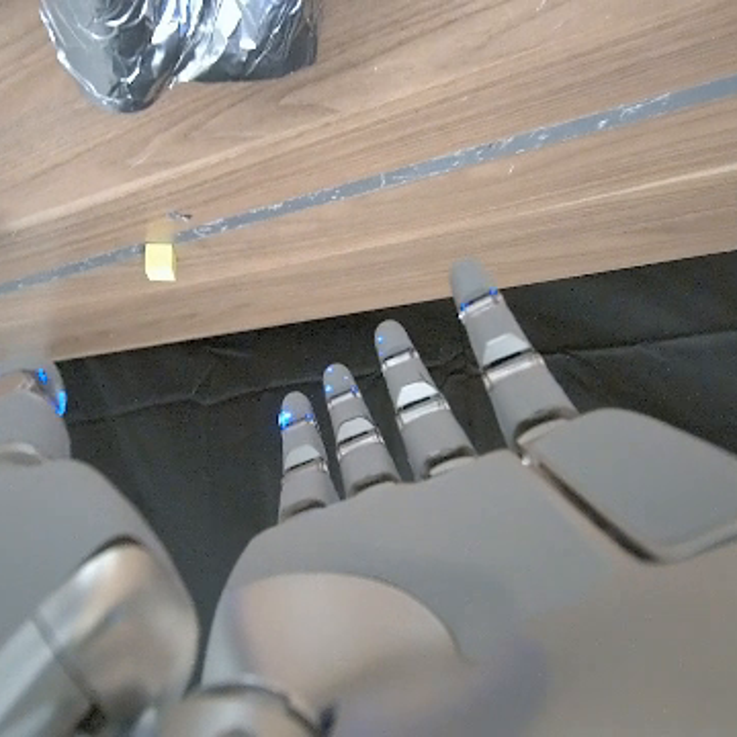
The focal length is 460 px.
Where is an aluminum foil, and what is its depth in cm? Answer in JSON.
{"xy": [138, 44], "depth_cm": 20.5}
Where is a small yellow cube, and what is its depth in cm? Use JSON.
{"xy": [160, 254], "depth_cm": 44.8}
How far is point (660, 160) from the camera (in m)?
0.344
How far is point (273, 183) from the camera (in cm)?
36.4
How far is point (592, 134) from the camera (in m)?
0.318
